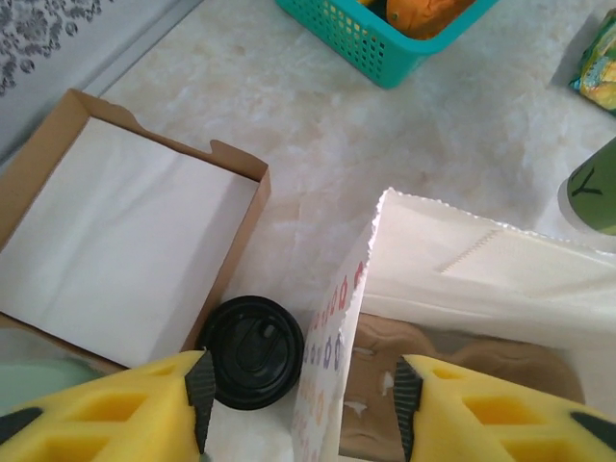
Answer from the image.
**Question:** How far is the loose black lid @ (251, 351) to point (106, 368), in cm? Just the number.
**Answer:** 12.3

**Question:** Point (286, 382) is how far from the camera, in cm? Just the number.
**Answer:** 30.6

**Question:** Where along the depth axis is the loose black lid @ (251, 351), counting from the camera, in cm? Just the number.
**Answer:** 32.0

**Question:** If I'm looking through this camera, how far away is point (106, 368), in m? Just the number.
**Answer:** 0.316

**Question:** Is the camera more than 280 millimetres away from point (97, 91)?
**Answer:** yep

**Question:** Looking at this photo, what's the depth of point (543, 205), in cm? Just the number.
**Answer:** 39.6

